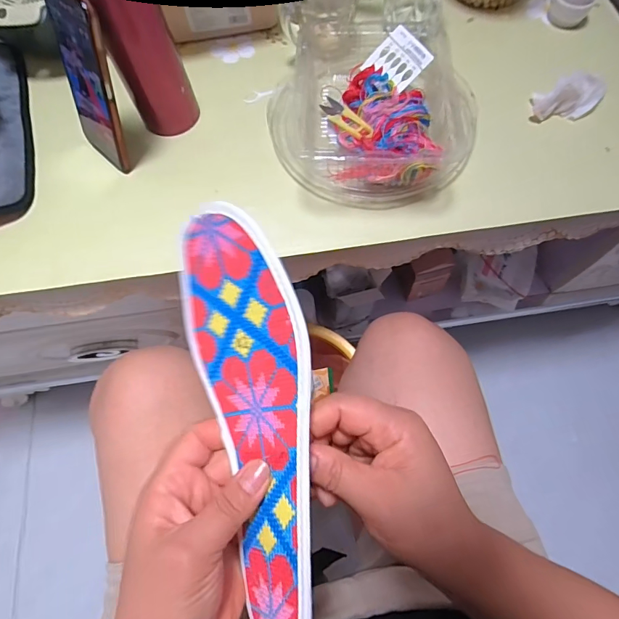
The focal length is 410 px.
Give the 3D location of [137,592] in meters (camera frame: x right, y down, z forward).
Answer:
(-0.082, 0.136, 0.201)

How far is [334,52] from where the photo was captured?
543mm

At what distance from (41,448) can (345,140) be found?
2.811 ft

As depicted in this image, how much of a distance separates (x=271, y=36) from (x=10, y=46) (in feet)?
1.13

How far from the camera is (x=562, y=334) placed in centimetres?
99.3

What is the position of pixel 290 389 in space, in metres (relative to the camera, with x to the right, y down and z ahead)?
(-0.010, 0.043, 0.221)

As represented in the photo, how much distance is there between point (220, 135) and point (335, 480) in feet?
1.40

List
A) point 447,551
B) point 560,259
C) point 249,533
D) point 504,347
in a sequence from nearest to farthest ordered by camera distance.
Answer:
point 447,551 < point 249,533 < point 560,259 < point 504,347

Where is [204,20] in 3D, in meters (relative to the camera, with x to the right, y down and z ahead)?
(-0.132, -0.365, 0.530)

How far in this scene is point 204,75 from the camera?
0.53 metres

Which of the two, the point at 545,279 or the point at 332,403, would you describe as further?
the point at 545,279

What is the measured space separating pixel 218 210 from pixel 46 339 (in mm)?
541

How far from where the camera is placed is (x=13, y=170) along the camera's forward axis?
1.564 ft

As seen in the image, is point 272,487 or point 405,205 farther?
point 405,205

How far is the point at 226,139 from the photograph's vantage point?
49.5cm

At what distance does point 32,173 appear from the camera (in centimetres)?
49.0

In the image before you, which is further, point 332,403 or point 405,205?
point 405,205

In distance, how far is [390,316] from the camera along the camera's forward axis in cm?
52.3

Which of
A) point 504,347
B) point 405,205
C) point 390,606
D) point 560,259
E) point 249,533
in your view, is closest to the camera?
point 249,533

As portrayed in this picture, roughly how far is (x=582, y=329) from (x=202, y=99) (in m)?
0.96

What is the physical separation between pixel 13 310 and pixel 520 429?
1.16 meters

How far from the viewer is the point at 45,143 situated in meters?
0.51

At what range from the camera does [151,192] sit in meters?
0.48
